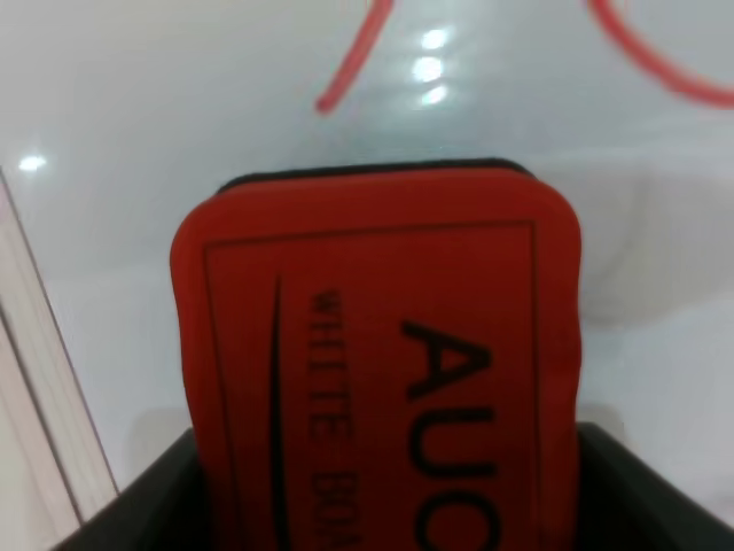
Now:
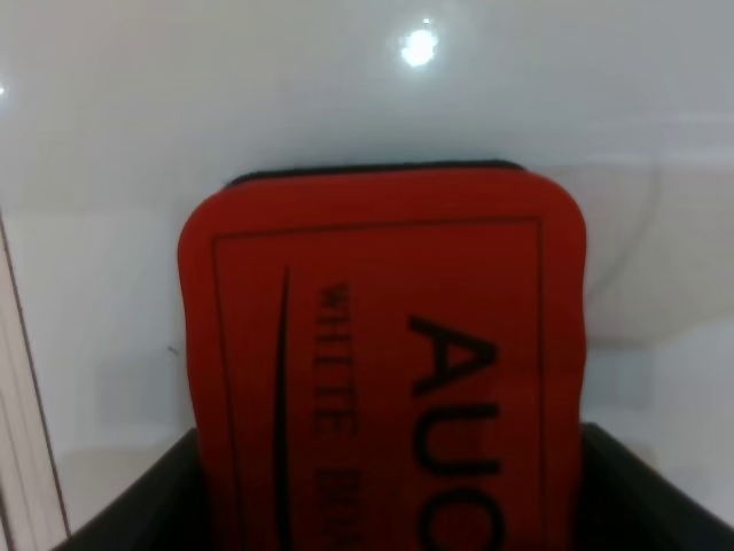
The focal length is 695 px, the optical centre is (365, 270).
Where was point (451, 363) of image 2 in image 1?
moved
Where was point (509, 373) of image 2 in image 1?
moved
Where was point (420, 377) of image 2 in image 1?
moved
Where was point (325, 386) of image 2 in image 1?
moved
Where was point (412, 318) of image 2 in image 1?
moved
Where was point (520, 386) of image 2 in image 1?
moved
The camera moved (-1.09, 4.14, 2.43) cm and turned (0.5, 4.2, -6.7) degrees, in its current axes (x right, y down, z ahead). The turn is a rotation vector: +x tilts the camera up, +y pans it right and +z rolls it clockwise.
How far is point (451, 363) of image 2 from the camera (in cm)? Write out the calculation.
Match in image 1: it moved, so can't triangulate
Depth by eye ≈ 8.8 cm
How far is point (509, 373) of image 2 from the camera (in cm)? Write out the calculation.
Match in image 1: it moved, so can't triangulate
Depth by eye ≈ 8.8 cm
